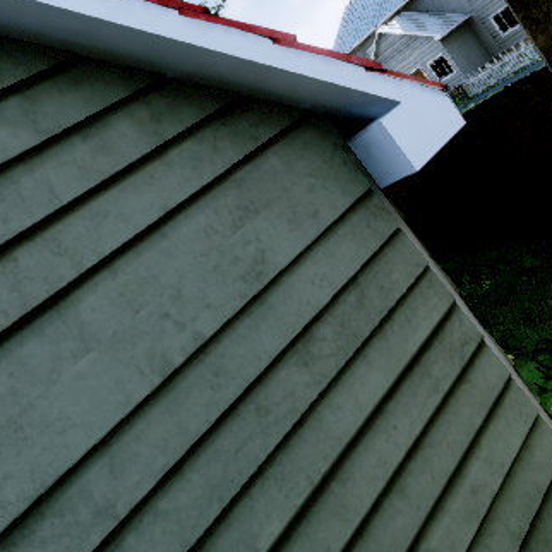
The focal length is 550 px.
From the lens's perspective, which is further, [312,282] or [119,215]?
[312,282]

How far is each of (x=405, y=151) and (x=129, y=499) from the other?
70.6 inches

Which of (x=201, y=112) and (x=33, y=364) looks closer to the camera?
(x=33, y=364)

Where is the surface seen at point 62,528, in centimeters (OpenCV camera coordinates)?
(-68, 78, 202)

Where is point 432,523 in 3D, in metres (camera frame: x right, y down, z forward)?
(0.70, 1.06, 2.64)

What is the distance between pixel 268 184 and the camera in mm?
2523

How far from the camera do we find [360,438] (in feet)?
8.35

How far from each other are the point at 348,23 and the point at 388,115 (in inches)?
1563

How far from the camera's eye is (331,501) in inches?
96.2

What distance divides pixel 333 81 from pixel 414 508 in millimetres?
1926

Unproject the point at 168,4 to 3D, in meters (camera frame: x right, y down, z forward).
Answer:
(-0.44, -1.10, 2.09)

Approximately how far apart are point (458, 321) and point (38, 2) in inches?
94.1

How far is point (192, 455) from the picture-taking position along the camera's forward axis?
2.23m

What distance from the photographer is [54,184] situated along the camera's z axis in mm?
2126

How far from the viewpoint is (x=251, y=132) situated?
2.52m

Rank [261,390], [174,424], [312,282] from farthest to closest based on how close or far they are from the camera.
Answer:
[312,282]
[261,390]
[174,424]

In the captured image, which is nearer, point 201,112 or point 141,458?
point 141,458

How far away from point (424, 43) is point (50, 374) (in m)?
31.0

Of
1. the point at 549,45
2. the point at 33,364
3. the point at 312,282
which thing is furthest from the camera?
the point at 549,45

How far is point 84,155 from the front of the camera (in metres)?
2.19

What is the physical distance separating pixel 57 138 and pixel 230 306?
964 mm

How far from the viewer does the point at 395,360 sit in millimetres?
2666

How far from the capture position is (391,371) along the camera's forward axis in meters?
2.65
